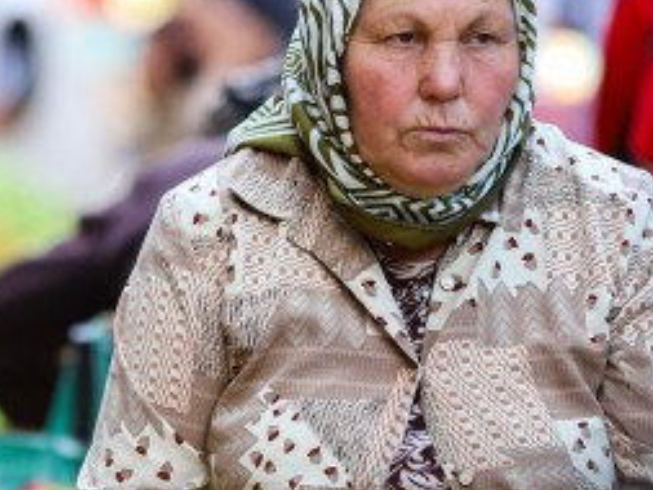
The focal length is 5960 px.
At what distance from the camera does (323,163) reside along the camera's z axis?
7.88m

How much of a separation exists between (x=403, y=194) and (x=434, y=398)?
0.27m

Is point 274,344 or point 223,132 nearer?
point 274,344

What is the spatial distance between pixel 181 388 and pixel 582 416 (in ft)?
1.71

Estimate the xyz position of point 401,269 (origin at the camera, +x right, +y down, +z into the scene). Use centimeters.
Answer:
(10, 3, 788)

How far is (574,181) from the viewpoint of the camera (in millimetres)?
8000

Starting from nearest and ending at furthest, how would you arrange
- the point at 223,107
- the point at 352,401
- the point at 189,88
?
the point at 352,401 → the point at 223,107 → the point at 189,88

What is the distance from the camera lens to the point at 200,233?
310 inches

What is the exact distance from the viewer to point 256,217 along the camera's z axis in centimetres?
790

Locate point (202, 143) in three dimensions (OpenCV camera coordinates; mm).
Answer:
(-240, -198, 11568)

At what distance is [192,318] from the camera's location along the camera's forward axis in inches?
306

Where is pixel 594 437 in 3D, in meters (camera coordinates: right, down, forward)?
(0.35, 0.25, 7.69)

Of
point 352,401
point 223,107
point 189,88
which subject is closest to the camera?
point 352,401

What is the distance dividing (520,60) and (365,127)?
0.74 feet

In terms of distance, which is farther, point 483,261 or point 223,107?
point 223,107

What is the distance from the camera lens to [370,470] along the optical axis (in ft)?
25.1

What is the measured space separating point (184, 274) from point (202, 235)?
0.24 ft

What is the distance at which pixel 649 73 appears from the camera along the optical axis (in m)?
10.6

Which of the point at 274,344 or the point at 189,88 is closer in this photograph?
the point at 274,344

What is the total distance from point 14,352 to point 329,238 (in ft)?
12.0

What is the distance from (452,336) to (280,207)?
0.32m

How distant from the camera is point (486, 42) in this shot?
25.6 feet

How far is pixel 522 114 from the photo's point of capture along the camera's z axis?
7.83 meters
